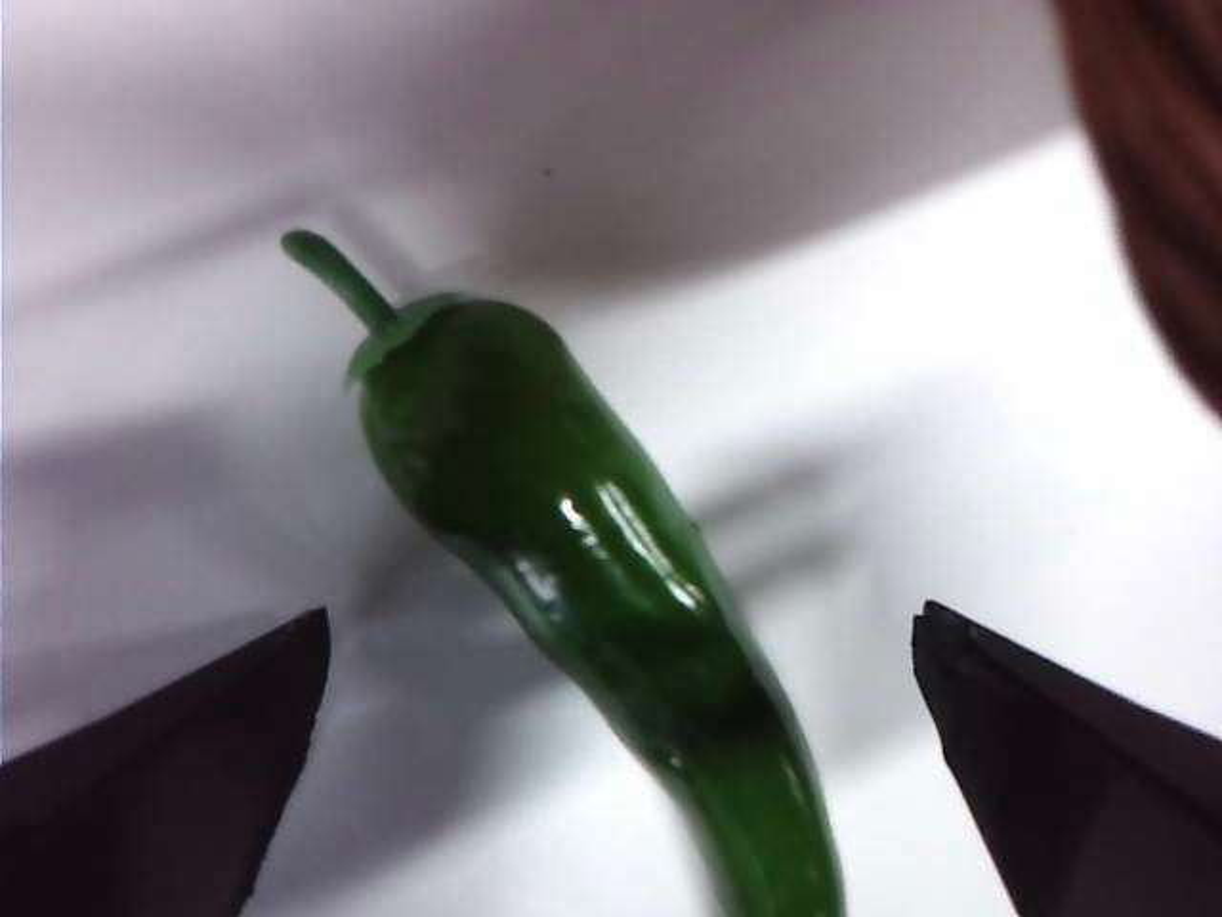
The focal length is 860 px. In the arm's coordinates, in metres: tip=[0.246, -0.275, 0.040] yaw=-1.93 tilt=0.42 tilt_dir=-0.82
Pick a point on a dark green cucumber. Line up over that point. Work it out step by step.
Dark green cucumber: pixel (571, 556)
Going straight down, the gripper lands at: (624, 635)
Gap right in the picture: about -0.011 m
Gap up in the picture: about 0.014 m
Picture right, in the arm's axes = (cos(yaw), sin(yaw)) = (cos(-1.93), sin(-1.93)) = (-0.352, -0.936)
Picture up, in the arm's axes = (-sin(yaw), cos(yaw)) = (0.936, -0.352)
Move = gap right * picture right + gap up * picture up = -0.011 * (-0.352, -0.936) + 0.014 * (0.936, -0.352) = (0.017, 0.005) m
Target = tip + move = (0.246, -0.275) + (0.017, 0.005) = (0.263, -0.270) m
Length of the move = sqrt(0.017^2 + 0.005^2) = 0.018 m
Lined up to begin with (within 0.02 m)? 0.018 < 0.02, so yes
